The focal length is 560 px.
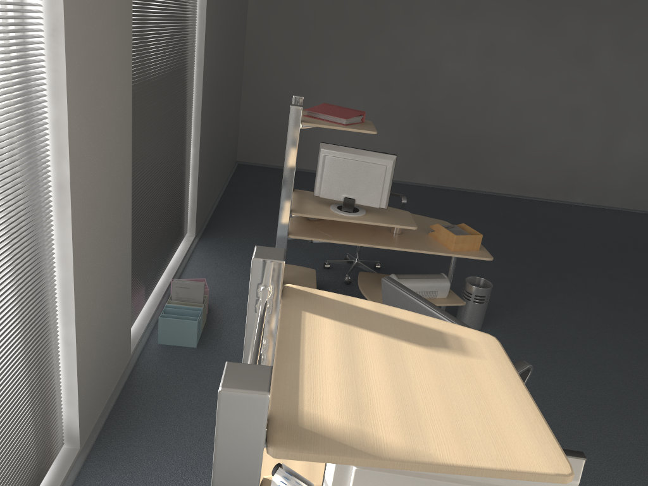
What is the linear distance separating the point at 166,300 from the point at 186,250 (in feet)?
2.86

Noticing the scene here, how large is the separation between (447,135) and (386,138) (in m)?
0.87

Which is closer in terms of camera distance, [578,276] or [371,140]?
[578,276]

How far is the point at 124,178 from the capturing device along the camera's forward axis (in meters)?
2.87

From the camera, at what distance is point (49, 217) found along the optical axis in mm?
2162

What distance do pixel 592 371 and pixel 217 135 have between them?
163 inches

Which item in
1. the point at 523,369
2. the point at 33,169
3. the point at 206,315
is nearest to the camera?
the point at 33,169

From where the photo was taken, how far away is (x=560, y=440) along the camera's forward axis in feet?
10.7

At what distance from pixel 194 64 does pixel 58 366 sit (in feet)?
9.79

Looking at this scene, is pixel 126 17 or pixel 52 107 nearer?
pixel 52 107

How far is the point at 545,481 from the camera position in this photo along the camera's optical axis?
2.77ft

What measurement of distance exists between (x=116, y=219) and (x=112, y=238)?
3.9 inches

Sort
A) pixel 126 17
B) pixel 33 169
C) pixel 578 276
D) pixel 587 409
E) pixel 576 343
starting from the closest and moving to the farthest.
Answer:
pixel 33 169, pixel 126 17, pixel 587 409, pixel 576 343, pixel 578 276

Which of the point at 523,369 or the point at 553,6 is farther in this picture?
the point at 553,6

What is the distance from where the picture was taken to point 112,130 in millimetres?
2598

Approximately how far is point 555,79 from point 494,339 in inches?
299

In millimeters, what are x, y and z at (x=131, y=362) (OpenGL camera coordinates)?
(-1154, -714, -3359)

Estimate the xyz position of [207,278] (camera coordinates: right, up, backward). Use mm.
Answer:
(-949, -287, -4585)

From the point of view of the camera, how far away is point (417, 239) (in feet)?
12.9

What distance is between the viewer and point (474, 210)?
7453 millimetres

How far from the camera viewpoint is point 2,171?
1.78 metres

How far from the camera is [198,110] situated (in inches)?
190

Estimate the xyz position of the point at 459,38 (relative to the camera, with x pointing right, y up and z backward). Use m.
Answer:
(1.83, 2.75, -7.58)
